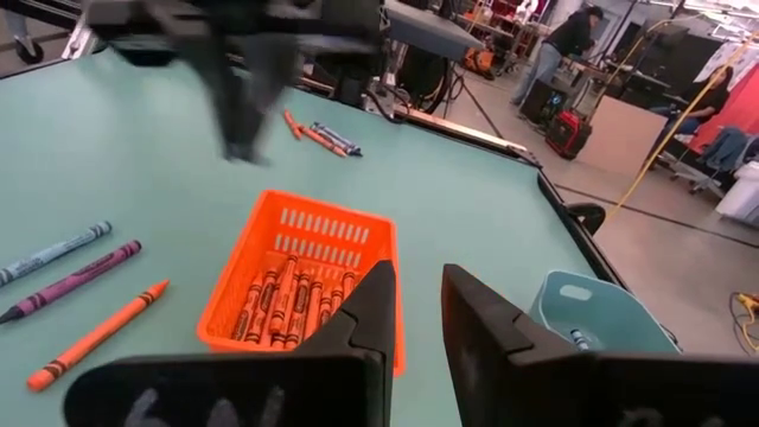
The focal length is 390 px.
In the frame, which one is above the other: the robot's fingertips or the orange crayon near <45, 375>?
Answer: the robot's fingertips
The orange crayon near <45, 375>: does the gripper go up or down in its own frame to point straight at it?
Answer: down
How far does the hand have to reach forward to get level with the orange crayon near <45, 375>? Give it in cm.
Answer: 6.3 centimeters
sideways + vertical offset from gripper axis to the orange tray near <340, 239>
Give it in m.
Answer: 0.050 meters to the left, 0.081 meters down
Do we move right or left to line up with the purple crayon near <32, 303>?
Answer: left
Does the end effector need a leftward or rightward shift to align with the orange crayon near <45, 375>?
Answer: left
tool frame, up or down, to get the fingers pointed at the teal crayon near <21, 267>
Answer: down
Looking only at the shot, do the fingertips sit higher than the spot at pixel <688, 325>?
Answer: yes
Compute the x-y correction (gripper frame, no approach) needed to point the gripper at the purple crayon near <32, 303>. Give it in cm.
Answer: 22.4 centimeters to the left, 7.4 centimeters down
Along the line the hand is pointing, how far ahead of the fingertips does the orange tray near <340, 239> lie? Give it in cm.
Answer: 21.3 centimeters
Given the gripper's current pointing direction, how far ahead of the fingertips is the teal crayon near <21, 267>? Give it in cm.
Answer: 12.2 centimeters
